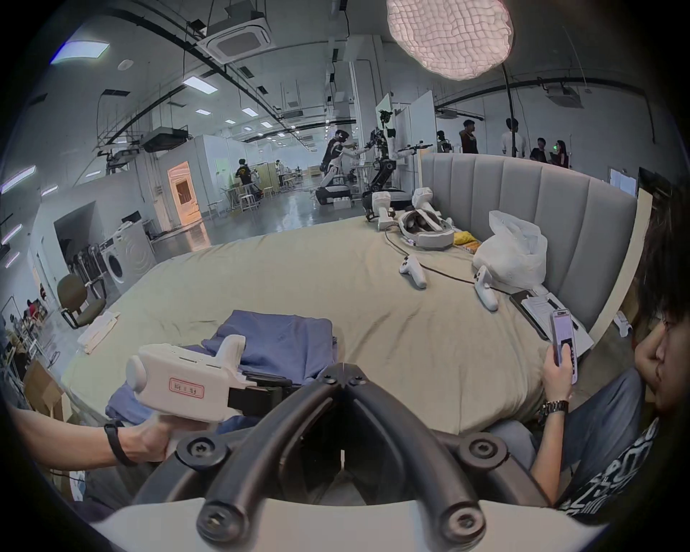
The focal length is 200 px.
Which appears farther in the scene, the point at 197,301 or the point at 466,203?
the point at 466,203

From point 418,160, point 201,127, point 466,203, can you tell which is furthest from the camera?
point 201,127

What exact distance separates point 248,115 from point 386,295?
820.6cm

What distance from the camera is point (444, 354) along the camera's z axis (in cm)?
34.3

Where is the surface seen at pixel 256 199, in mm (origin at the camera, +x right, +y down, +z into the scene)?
(-2915, -2497, 5958)

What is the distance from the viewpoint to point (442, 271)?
0.58 meters

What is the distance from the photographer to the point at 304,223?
313.5 centimetres

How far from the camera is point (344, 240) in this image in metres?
0.88

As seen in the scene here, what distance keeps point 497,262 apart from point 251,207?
19.833ft

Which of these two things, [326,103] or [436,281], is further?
[326,103]

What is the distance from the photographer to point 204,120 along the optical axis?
15.123ft

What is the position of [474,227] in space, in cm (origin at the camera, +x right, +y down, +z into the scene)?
(53.8, -20.3, 73.0)

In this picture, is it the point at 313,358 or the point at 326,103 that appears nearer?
the point at 313,358

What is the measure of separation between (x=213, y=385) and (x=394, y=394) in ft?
0.88

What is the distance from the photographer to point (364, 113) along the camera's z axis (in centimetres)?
461.4

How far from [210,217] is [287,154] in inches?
136.97

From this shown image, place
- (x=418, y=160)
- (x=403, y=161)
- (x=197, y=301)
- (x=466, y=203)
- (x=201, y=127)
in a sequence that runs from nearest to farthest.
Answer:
(x=197, y=301)
(x=466, y=203)
(x=418, y=160)
(x=403, y=161)
(x=201, y=127)

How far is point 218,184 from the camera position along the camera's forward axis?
18.815ft

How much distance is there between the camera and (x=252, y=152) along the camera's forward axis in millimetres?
6039

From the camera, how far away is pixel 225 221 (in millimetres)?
4646

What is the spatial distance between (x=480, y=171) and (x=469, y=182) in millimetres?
81

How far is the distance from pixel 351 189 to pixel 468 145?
2.81m

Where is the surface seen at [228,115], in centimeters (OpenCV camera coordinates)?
(-411.1, -565.4, 489.2)
